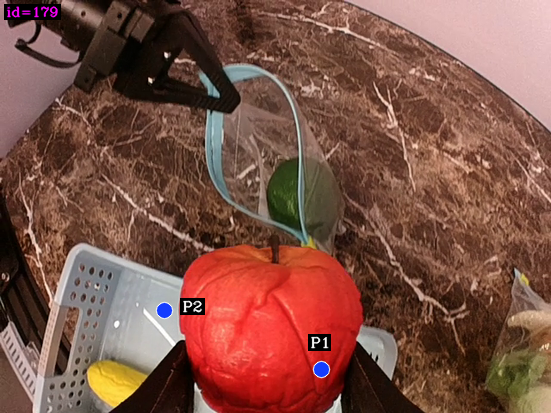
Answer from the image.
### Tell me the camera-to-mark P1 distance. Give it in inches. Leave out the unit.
2.6

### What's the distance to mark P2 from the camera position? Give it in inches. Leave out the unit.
11.4

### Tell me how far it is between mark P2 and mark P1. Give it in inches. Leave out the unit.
10.4

